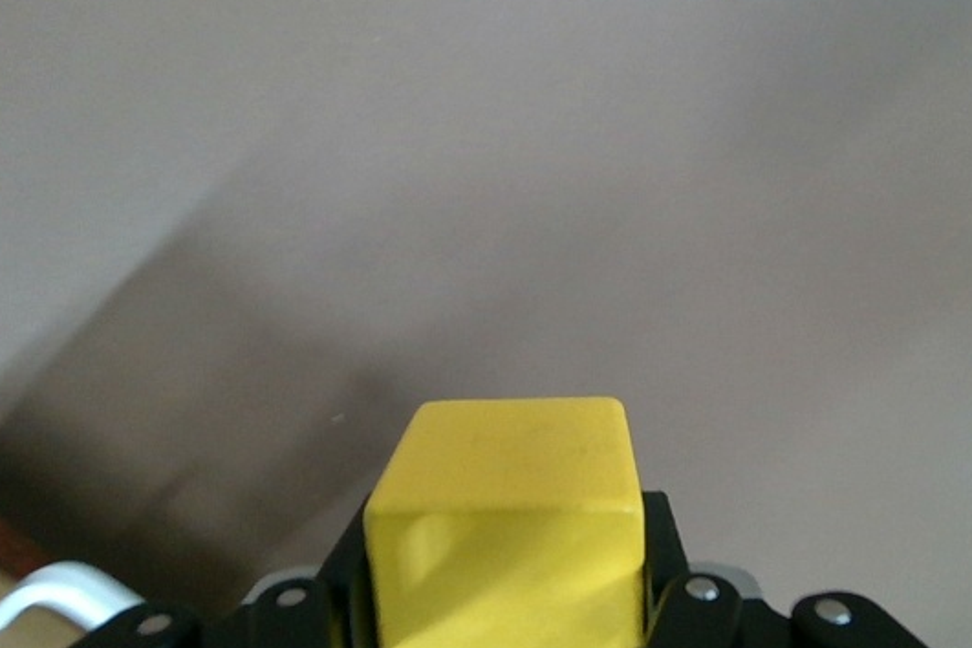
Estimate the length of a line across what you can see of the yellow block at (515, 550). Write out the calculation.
True span ≈ 5.0 cm
Endpoints: (368, 550), (643, 550)
Span in pixels = 643 - 368 = 275 px
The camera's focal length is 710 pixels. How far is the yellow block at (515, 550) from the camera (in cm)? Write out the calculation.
Depth = focal length · true span / span in pixels = 710 · 5.0 / 275 = 12.9 cm
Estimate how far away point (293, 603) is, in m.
0.112
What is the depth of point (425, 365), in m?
0.398
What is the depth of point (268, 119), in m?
0.354
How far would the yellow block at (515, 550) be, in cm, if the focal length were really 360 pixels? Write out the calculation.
Depth = focal length · true span / span in pixels = 360 · 5.0 / 275 = 6.5 cm
